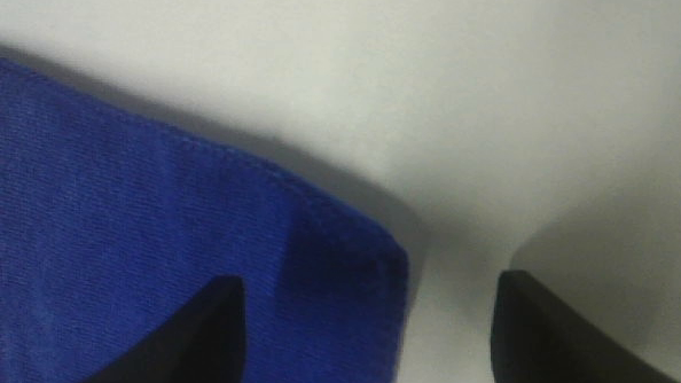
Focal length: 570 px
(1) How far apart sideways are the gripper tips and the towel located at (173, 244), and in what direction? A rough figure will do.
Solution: 49 millimetres to the left
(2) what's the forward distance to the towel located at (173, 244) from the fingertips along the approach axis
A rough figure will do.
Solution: 31 millimetres
